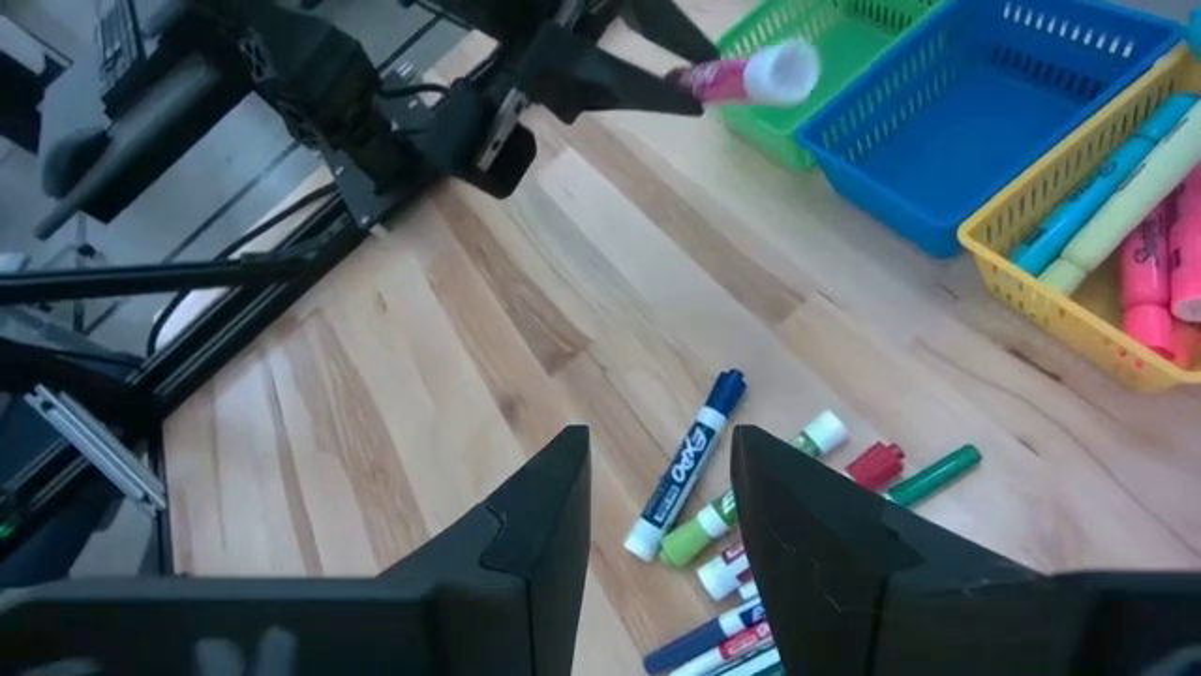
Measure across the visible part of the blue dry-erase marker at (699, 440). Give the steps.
Physical size ≈ 12.1 cm
Edge pixels: (635, 555), (738, 372)
Apparent size = sqrt((738 - 635)^2 + (555 - 372)^2) = 210 px
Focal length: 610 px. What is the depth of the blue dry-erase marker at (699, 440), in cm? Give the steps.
Depth = focal length * physical size / apparent size = 610 * 12.1 / 210 = 35.1 cm
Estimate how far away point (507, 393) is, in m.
0.446
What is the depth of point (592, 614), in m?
0.348
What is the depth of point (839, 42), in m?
0.454
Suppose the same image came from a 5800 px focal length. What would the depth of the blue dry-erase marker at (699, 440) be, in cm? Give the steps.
Depth = focal length * physical size / apparent size = 5800 * 12.1 / 210 = 334.2 cm
